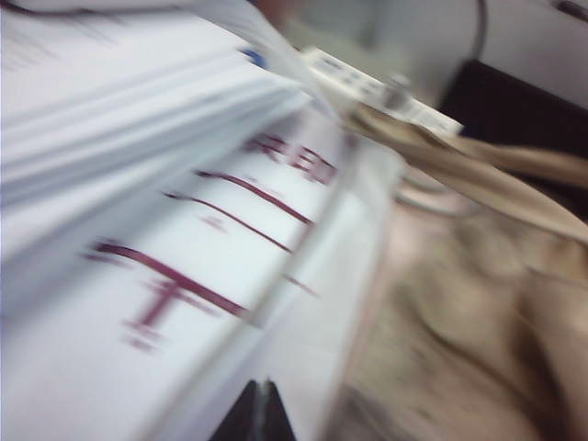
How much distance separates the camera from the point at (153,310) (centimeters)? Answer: 20 centimeters
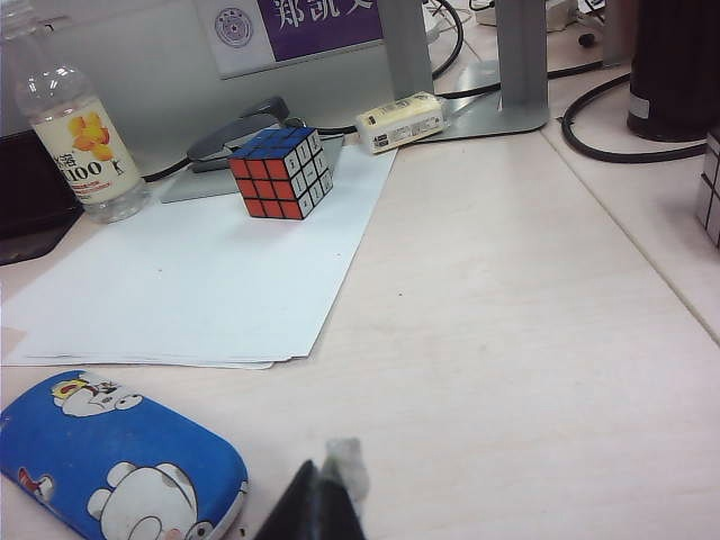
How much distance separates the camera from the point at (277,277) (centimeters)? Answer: 38 centimeters
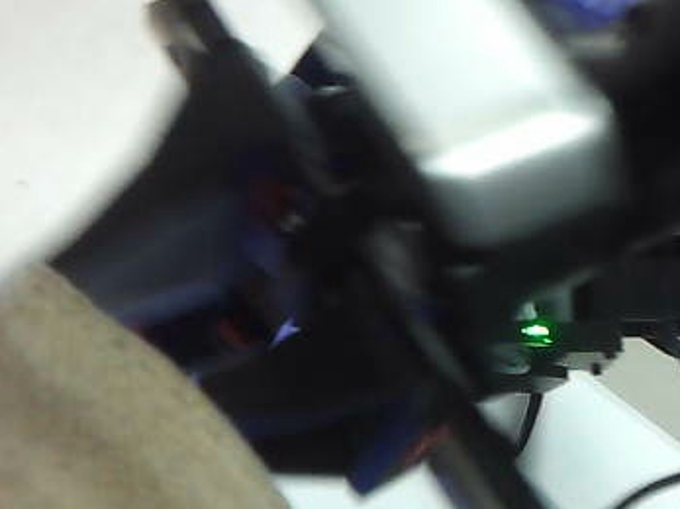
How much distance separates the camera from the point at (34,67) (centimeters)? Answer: 45 centimeters
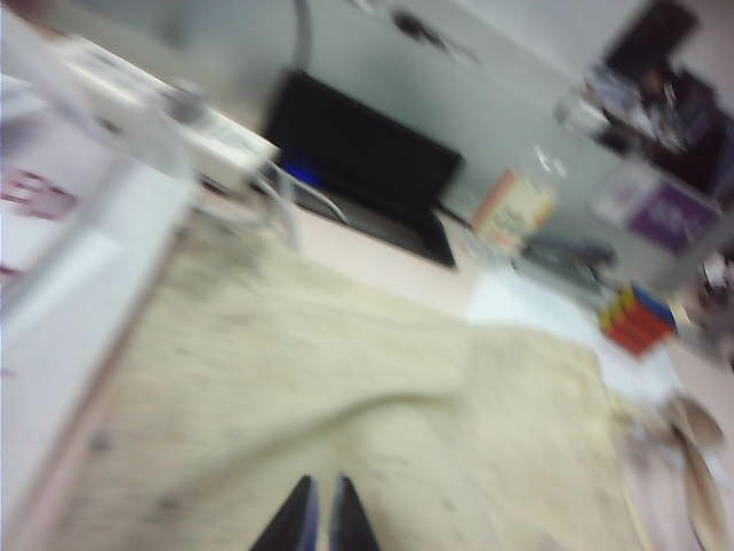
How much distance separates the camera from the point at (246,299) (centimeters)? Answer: 35 centimeters
